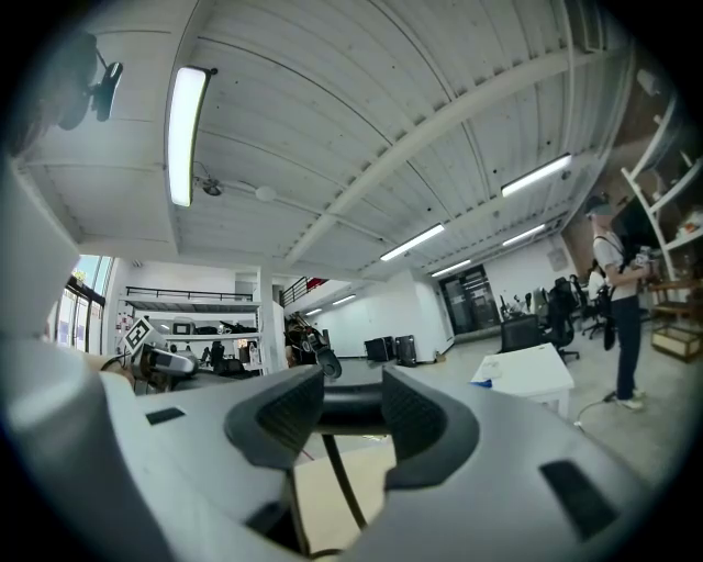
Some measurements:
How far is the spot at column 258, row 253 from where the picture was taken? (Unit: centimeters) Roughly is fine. 263 centimeters.
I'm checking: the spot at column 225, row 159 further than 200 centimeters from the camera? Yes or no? No.
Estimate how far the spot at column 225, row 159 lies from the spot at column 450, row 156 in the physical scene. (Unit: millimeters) 2295 millimeters.
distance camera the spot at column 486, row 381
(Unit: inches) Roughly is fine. 28 inches.
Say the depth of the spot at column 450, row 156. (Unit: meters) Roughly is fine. 1.40 meters.
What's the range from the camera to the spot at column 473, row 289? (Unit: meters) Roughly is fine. 4.51 meters.
